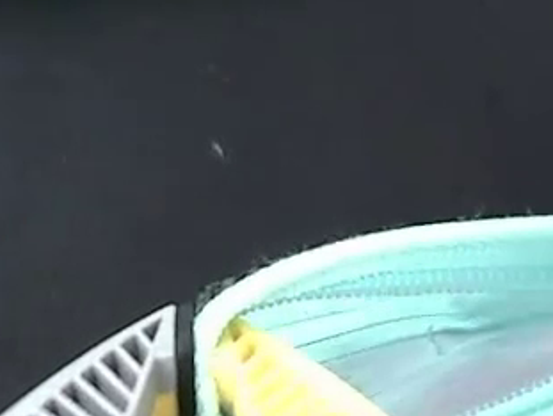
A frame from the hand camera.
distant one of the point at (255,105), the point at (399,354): the point at (255,105)
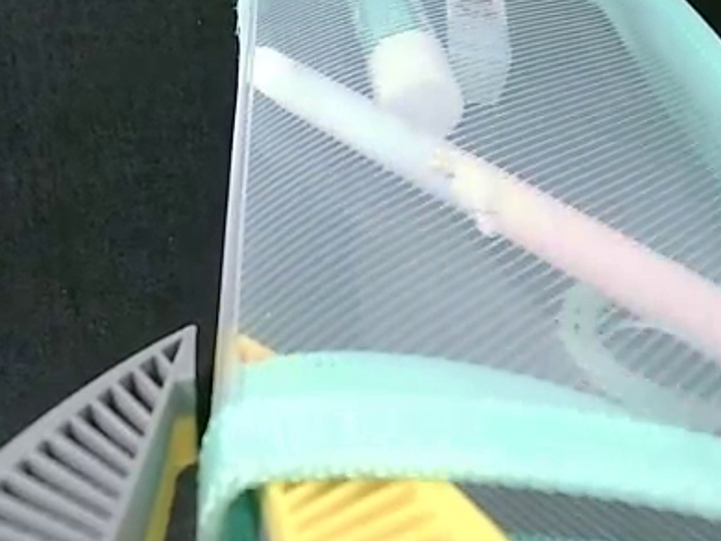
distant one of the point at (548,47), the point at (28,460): the point at (548,47)
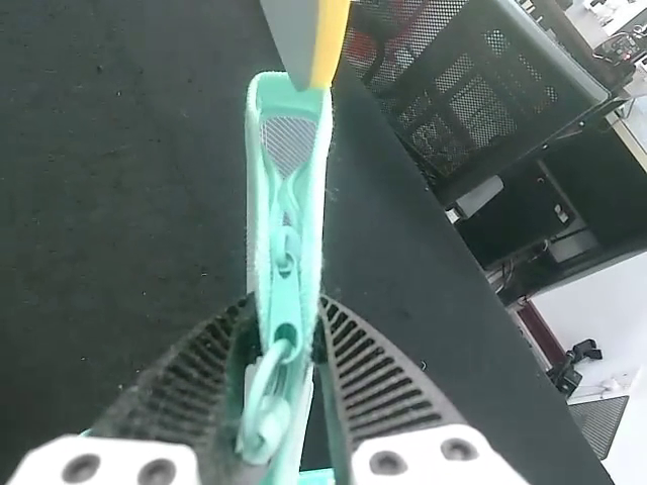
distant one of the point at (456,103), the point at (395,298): the point at (456,103)
